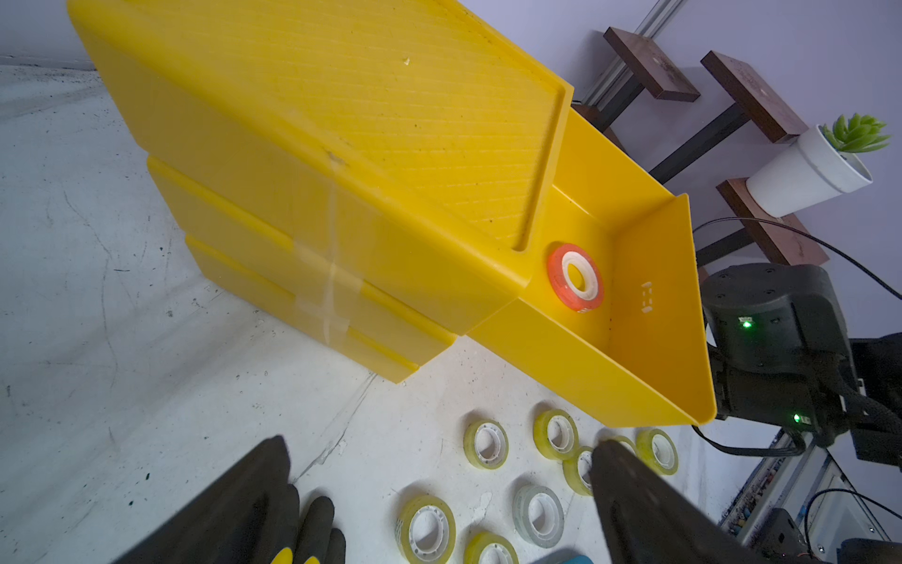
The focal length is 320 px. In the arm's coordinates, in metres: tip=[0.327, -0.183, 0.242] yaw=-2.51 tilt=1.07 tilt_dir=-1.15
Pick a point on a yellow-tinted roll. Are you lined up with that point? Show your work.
Yellow-tinted roll: at (656, 449)
Where the gripper would land if lowered straight down: (349, 478)
Offset right in the picture ~ 0.366 m
Offset up in the picture ~ 0.031 m
Picture right, in the arm's axes = (cos(yaw), sin(yaw)) = (cos(-2.51), sin(-2.51)) = (-0.807, -0.590)
Picture up, in the arm's axes = (-sin(yaw), cos(yaw)) = (0.590, -0.807)
Move = offset right * picture right + offset up * picture up = 0.366 * (-0.807, -0.590) + 0.031 * (0.590, -0.807) = (-0.277, -0.241) m
Target = tip + move = (0.327, -0.183) + (-0.277, -0.241) = (0.050, -0.424) m
Distance to move = sqrt((-0.277)**2 + (-0.241)**2) = 0.367 m
Lined up (within 0.02 m)? 0.367 >= 0.02, so no
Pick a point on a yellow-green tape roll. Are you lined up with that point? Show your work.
Yellow-green tape roll: at (424, 527)
Where the gripper would land if lowered straight down: (349, 478)
Offset right in the picture ~ 0.069 m
Offset up in the picture ~ -0.034 m
Picture right, in the arm's axes = (cos(yaw), sin(yaw)) = (cos(-2.51), sin(-2.51)) = (-0.807, -0.590)
Picture up, in the arm's axes = (-sin(yaw), cos(yaw)) = (0.590, -0.807)
Move = offset right * picture right + offset up * picture up = 0.069 * (-0.807, -0.590) + (-0.034) * (0.590, -0.807) = (-0.076, -0.013) m
Target = tip + move = (0.327, -0.183) + (-0.076, -0.013) = (0.251, -0.196) m
Distance to move = sqrt((-0.076)**2 + (-0.013)**2) = 0.077 m
Lined up (within 0.02 m)? 0.077 >= 0.02, so no
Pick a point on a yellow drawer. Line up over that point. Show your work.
Yellow drawer: at (330, 292)
Where the gripper would land if lowered straight down: (349, 478)
Offset right in the picture ~ -0.043 m
Offset up in the picture ~ 0.095 m
Picture right, in the arm's axes = (cos(yaw), sin(yaw)) = (cos(-2.51), sin(-2.51)) = (-0.807, -0.590)
Picture up, in the arm's axes = (-sin(yaw), cos(yaw)) = (0.590, -0.807)
Move = offset right * picture right + offset up * picture up = -0.043 * (-0.807, -0.590) + 0.095 * (0.590, -0.807) = (0.091, -0.051) m
Target = tip + move = (0.327, -0.183) + (0.091, -0.051) = (0.418, -0.234) m
Distance to move = sqrt(0.091**2 + (-0.051)**2) = 0.104 m
Already lined up (within 0.02 m)? 0.104 >= 0.02, so no
